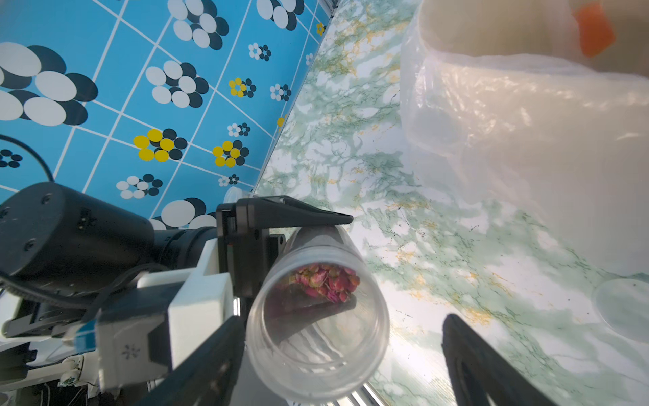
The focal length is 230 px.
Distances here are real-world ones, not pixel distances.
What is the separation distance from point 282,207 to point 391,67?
0.446 m

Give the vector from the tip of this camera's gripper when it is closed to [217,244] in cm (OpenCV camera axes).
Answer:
(-9.0, -1.9, 7.4)

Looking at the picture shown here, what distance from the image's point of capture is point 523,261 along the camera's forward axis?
0.292 metres

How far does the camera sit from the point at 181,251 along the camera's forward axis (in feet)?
0.600

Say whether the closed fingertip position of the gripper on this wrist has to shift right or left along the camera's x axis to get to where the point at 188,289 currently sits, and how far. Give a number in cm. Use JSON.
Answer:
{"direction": "left", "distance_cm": 6.9}

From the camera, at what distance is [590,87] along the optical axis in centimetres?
8.9

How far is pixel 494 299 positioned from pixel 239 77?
705 mm

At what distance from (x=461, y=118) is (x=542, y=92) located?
3.7 cm

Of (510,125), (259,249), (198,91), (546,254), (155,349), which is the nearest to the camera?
(155,349)

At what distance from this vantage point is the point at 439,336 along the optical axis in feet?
1.053

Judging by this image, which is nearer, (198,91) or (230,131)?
(198,91)

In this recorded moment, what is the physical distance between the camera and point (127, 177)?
52.3 centimetres

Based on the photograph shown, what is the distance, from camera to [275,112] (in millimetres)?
704

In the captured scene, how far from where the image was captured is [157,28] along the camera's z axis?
18.52 inches

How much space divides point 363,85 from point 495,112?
45.1 cm

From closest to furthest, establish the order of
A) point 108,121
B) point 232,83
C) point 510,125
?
point 510,125 < point 108,121 < point 232,83

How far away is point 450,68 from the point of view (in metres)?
0.125

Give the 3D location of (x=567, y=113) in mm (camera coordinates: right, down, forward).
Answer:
(98, -34, 96)

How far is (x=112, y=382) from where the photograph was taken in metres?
0.090

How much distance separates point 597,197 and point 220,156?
28.08 inches

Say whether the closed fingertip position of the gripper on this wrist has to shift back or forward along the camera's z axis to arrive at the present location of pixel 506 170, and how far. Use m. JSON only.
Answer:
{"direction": "forward", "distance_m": 0.034}

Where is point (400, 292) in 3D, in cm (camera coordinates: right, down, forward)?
(10.2, 14.0, 36.4)

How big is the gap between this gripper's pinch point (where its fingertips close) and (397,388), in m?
0.329

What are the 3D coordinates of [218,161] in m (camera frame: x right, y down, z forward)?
(-0.339, -0.099, 0.644)

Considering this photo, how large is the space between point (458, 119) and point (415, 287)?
284mm

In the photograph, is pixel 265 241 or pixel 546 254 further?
pixel 546 254

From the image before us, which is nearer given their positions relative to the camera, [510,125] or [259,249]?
[510,125]
